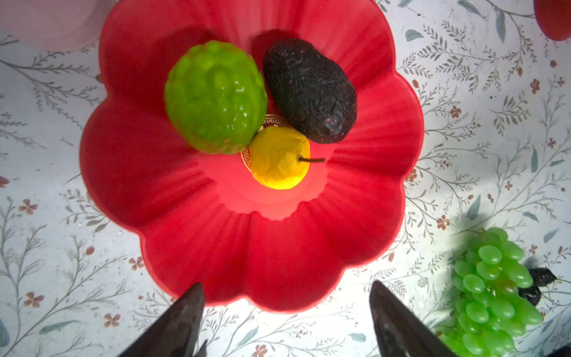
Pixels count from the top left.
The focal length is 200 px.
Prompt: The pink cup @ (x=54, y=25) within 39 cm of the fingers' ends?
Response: Yes.

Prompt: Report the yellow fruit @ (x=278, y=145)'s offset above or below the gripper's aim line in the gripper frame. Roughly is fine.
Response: Up: 4 cm.

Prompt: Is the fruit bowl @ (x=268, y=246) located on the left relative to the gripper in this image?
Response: Yes.

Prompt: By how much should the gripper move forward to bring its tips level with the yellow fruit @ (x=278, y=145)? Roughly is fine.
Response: 8 cm.

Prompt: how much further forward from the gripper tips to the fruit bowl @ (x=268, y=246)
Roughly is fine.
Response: 8 cm.

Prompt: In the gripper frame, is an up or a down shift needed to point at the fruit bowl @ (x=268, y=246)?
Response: Down.

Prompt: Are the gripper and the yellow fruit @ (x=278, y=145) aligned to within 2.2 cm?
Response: No.

